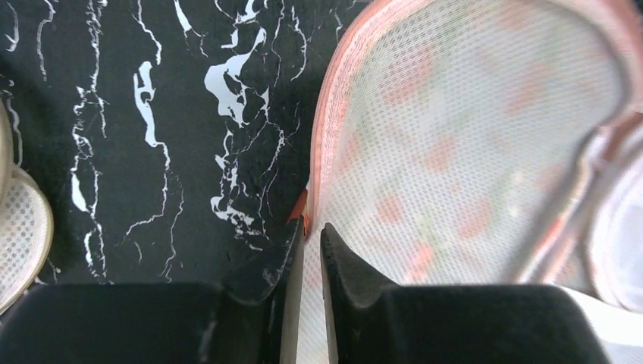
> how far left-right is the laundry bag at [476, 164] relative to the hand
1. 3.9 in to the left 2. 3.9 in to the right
2.
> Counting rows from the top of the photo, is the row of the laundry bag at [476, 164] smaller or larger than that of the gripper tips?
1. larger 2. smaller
2.
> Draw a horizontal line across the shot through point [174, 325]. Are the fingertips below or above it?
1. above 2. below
1.
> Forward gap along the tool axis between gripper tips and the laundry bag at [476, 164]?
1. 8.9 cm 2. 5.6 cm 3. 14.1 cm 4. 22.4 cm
2.
